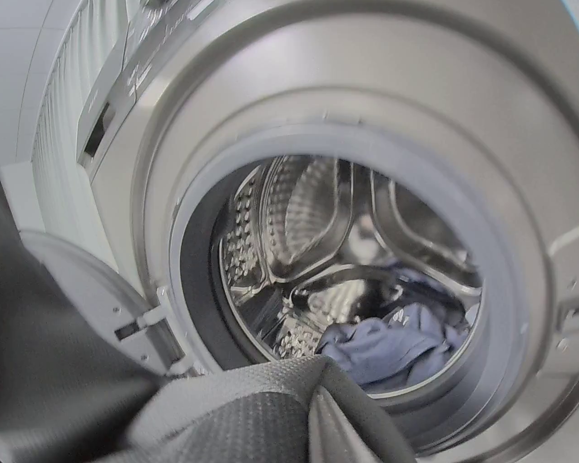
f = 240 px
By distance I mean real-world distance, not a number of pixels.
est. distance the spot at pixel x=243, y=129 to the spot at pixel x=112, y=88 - 18.1 centimetres
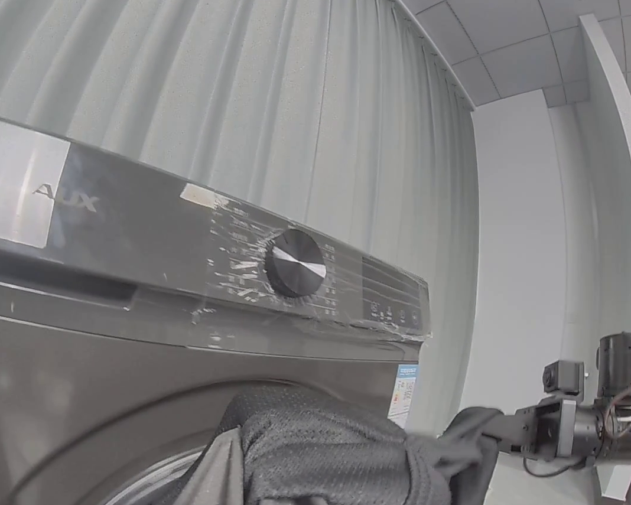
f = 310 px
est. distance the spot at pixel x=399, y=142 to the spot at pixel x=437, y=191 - 48.2 centimetres
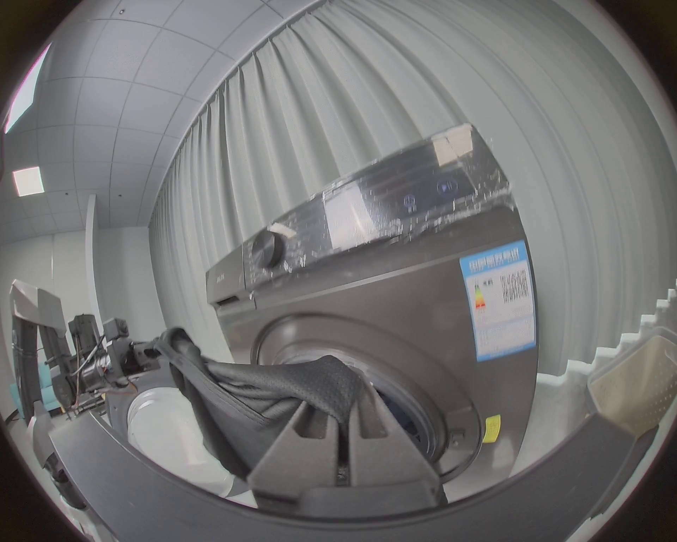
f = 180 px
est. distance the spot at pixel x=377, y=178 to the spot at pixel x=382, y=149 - 63.6 centimetres
